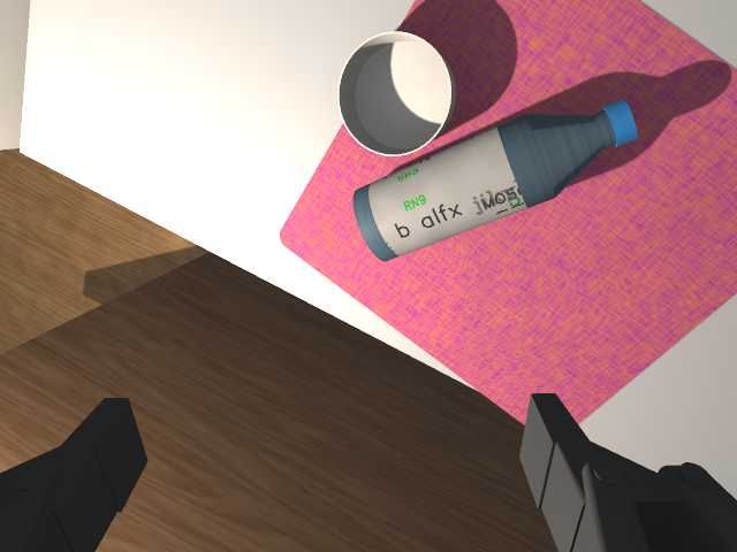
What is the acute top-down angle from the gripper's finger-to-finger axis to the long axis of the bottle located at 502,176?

25°

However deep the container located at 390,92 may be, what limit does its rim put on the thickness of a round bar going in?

88 mm

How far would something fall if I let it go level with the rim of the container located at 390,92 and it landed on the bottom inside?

39 mm

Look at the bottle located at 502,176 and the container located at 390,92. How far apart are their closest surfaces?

8 mm

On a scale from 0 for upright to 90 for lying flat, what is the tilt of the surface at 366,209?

60°

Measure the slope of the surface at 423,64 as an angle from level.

0°

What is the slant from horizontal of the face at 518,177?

8°

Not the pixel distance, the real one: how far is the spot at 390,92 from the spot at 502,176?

131 mm

